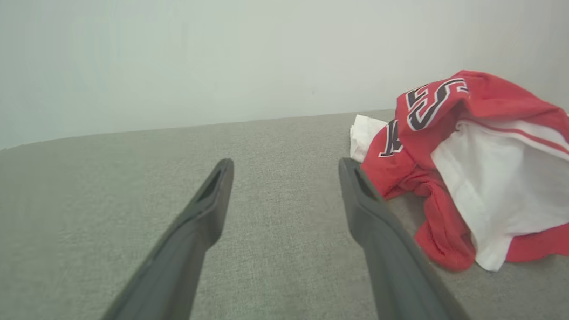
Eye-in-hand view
Guess how far point [117, 256] is from the lens. Use millimetres. -> Around 205 mm
Could you estimate how far the crumpled garment at [476, 168] is from the camera in millimetres? -> Around 200 mm
Find the distance between point [385, 24] and the camera. Use millimetres. -> Around 585 mm
How far does the camera sit from point [259, 104] in millimetres? -> Around 615 mm
